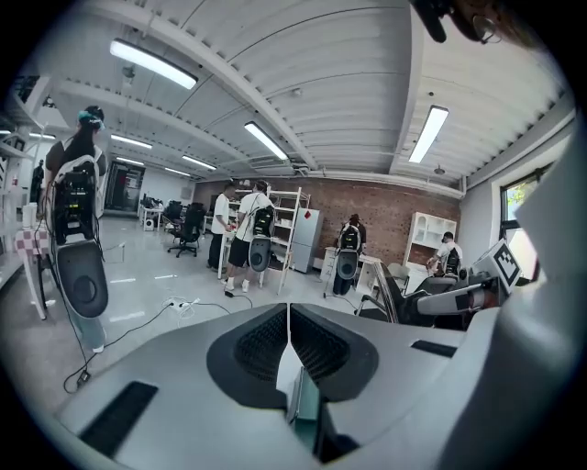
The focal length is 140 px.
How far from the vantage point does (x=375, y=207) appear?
294.8 cm

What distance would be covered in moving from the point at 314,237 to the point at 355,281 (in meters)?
1.401

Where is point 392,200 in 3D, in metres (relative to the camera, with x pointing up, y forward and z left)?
(0.810, 2.765, -2.377)

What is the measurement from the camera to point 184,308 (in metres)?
1.154

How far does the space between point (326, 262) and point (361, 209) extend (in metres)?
1.523

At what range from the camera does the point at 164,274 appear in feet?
5.312

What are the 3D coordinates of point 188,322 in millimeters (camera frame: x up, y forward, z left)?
(-831, 1006, 965)

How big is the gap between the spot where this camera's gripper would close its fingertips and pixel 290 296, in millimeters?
2086

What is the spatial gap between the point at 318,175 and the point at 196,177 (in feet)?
15.857

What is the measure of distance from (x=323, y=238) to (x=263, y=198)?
2.269 m

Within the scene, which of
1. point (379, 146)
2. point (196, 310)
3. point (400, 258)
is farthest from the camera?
point (400, 258)

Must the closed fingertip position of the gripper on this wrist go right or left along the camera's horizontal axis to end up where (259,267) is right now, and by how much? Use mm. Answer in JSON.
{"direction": "left", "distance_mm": 399}

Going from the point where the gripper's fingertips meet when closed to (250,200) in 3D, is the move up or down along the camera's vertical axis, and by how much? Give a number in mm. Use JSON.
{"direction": "up", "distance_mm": 490}

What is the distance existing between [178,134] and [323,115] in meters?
3.443

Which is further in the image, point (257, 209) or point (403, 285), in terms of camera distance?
point (403, 285)

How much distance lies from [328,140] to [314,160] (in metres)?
0.955

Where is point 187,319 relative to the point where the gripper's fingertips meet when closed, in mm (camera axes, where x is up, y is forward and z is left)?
(-772, 927, 1006)

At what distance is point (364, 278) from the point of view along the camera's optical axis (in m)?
2.726

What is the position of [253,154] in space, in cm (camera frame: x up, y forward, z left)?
(232.9, 360.5, 106.1)

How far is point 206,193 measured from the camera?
5079mm

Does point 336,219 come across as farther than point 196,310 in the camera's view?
Yes

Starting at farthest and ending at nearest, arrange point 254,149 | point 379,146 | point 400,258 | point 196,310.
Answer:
point 254,149, point 400,258, point 379,146, point 196,310

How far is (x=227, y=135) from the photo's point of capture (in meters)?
2.660

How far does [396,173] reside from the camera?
9.036ft

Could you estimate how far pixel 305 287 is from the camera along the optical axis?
2418mm

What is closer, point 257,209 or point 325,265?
point 257,209

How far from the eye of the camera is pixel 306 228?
3120 millimetres
